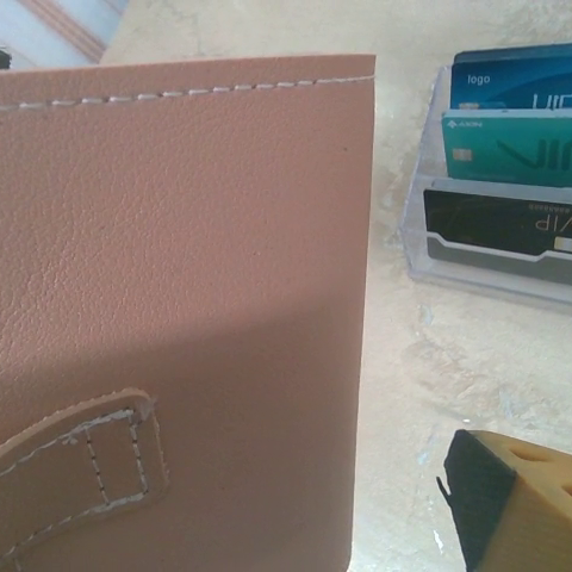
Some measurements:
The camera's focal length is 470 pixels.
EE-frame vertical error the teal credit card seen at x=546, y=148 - Up by 1.0 inches.
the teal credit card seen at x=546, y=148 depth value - 9.7 inches.
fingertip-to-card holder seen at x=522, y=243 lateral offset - Right by 5.8 inches.
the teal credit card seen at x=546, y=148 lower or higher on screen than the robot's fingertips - Higher.
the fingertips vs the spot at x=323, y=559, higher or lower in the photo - Higher.
